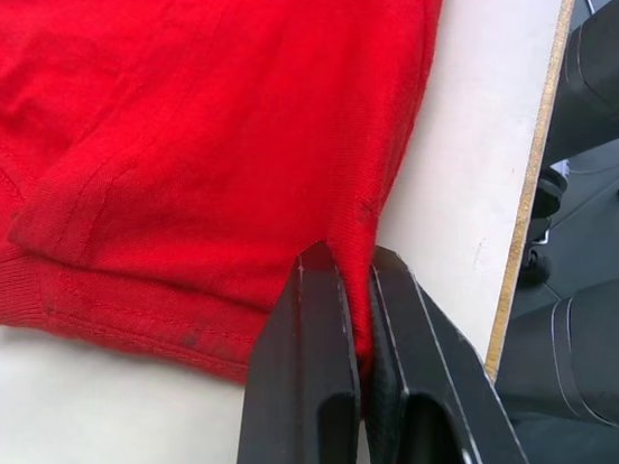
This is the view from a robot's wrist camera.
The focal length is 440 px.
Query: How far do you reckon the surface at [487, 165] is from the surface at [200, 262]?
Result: 0.077 m
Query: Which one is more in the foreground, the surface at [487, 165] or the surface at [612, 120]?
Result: the surface at [487, 165]
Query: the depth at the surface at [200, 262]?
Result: 0.101 m
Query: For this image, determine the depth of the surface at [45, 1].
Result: 0.140 m
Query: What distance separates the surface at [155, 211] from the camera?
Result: 0.104 m
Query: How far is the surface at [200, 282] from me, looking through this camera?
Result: 0.099 m
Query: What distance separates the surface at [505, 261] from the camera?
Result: 0.107 m
